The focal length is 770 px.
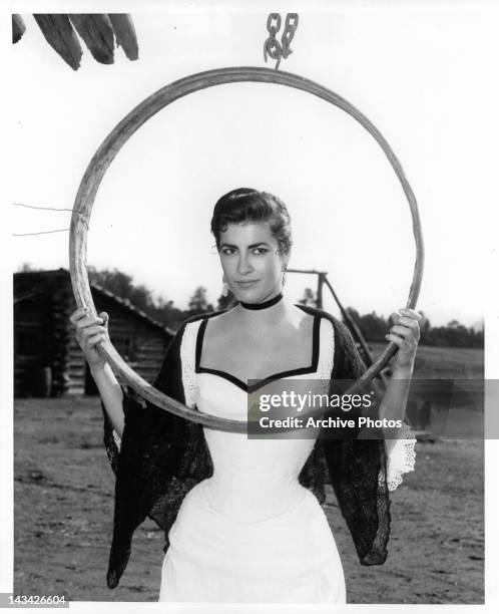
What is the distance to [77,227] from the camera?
2.07 meters

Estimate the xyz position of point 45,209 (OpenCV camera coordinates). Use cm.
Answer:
(-68, -33, 256)

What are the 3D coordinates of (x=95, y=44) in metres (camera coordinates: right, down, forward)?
(-0.44, -0.75, 2.19)

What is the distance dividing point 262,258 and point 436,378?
4.16 feet

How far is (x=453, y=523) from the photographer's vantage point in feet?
14.1

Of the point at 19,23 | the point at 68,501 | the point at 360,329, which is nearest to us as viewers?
the point at 19,23

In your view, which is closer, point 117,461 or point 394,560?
point 117,461

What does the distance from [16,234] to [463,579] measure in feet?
8.39

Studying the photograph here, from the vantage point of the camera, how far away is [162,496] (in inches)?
83.2

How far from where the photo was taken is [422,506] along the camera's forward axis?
461 centimetres

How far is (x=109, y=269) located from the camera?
113 inches

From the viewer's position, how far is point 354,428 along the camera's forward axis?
6.63 ft

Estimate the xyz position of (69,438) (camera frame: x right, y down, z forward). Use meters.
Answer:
(-1.44, 1.05, 6.14)

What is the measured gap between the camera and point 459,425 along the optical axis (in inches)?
113

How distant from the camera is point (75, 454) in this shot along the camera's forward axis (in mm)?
5660

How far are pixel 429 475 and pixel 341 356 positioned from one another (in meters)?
3.50

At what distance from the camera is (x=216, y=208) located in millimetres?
2002

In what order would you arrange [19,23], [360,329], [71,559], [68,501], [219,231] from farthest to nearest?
[68,501] > [71,559] > [360,329] > [19,23] > [219,231]

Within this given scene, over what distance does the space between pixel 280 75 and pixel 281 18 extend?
39 cm

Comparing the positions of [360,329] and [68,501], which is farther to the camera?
[68,501]

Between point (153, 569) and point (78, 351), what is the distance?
4.15m

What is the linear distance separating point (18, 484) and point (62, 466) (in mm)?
478

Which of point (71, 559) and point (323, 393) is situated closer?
point (323, 393)
